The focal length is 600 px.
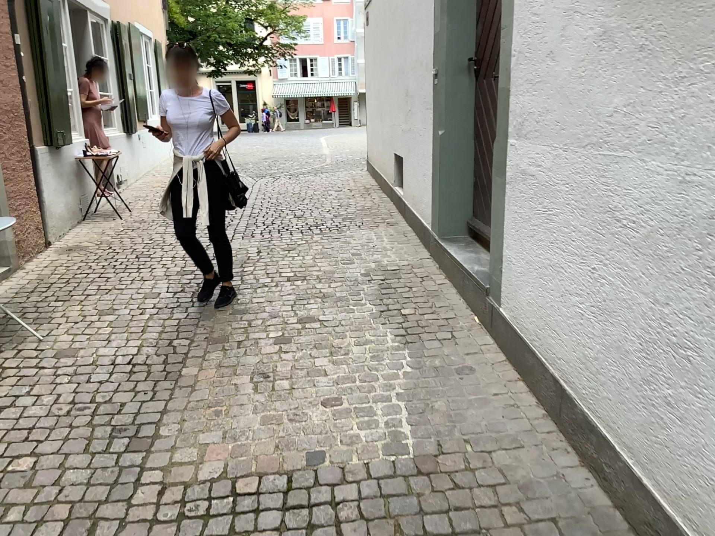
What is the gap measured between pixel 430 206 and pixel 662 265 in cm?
329

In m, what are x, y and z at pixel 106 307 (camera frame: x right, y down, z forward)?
(-1.61, 0.25, 3.90)

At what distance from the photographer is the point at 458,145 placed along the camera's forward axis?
441cm

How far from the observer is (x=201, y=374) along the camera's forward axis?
2988mm

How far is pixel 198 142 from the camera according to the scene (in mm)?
3678

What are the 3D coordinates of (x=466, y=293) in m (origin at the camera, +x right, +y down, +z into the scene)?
(0.71, 0.15, 3.69)

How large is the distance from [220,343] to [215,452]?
1.03m

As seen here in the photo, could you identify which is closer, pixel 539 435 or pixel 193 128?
pixel 539 435

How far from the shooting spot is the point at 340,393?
2734mm

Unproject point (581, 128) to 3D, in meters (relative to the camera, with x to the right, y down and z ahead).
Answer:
(0.81, -0.49, 2.09)

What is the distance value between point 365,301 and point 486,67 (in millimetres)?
1739

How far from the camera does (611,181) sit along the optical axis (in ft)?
6.22

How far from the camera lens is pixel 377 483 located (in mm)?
2133

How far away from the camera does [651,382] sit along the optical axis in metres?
1.72

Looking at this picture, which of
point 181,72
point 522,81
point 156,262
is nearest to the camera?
point 522,81

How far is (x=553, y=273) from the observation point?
2.40 meters

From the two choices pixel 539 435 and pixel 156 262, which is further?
pixel 156 262

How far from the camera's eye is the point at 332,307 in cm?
377

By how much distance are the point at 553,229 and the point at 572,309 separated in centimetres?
34

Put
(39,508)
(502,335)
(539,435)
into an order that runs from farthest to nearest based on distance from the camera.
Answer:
(502,335), (539,435), (39,508)

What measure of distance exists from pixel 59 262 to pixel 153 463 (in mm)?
3164

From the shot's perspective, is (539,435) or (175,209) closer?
(539,435)

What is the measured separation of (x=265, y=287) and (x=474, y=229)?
1568 mm
